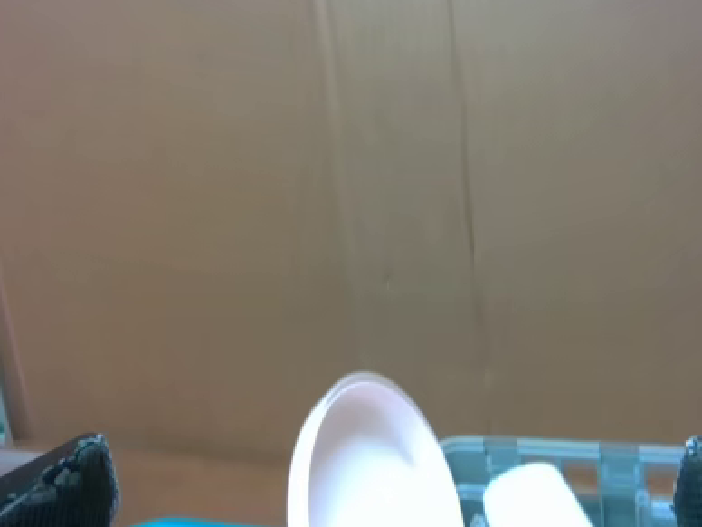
point <357, 89> depth value - 63.7 centimeters
camera-nearest of point <645, 73> and point <246, 475> - point <645, 73>
depth to point <53, 125> - 86.7 centimeters
which farther point <418, 468> vs point <292, 229> - point <292, 229>
camera range to point <650, 87> - 50.9 centimeters
